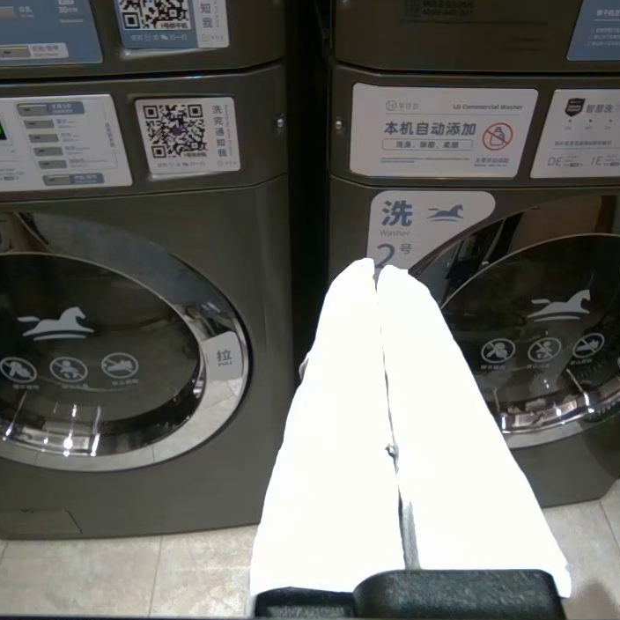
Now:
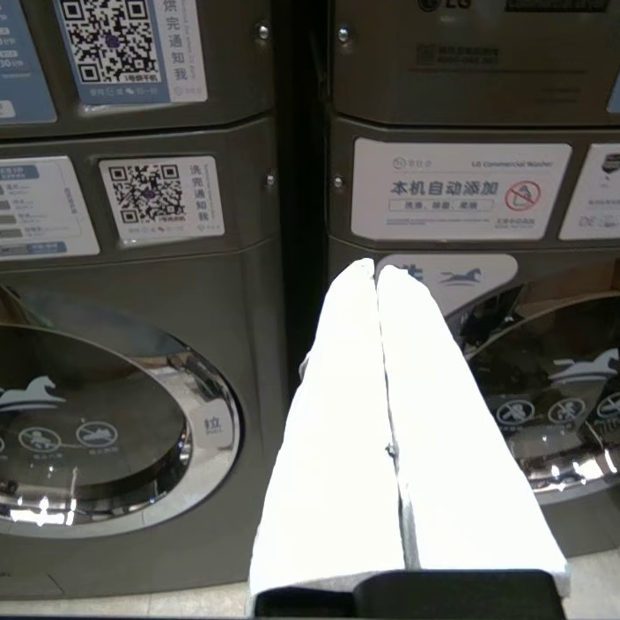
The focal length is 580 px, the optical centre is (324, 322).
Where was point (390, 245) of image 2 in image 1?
[384, 181]
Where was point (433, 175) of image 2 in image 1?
[420, 117]
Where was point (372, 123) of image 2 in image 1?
[368, 69]
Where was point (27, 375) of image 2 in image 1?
[62, 305]
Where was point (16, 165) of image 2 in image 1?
[65, 101]
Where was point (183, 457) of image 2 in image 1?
[196, 391]
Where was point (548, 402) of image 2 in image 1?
[527, 341]
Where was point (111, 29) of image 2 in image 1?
out of view
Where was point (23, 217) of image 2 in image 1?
[69, 149]
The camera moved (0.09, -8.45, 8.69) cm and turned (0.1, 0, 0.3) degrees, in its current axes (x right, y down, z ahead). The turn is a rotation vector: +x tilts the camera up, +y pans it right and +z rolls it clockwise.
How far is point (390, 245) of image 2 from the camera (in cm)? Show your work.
Same point in image 1: (384, 181)
Lens distortion: small
Without the rotation = (384, 181) rotated by (-0.1, 0, -0.3) degrees = (383, 182)
Disparity in y = 182 − 245 = -63 px
Pixels from centre = 182 − 322 = -140 px
Depth = (focal length × move down − pixels from centre × move ahead) / disparity = (580 × (-8.45) − (-140) × 8.69) / (-63) = (-4901 − (-1216.6)) / (-63) = -3684.4 / (-63) = 58.5 cm
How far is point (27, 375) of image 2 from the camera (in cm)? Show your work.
Same point in image 1: (62, 305)
Lens distortion: small
Without the rotation = (62, 305) rotated by (-0.1, 0, -0.3) degrees = (62, 307)
Disparity in y = 307 − 375 = -68 px
Pixels from centre = 307 − 322 = -15 px
Depth = (focal length × move down − pixels from centre × move ahead) / disparity = (580 × (-8.45) − (-15) × 8.69) / (-68) = (-4901 − (-130.35)) / (-68) = -4770.65 / (-68) = 70.2 cm
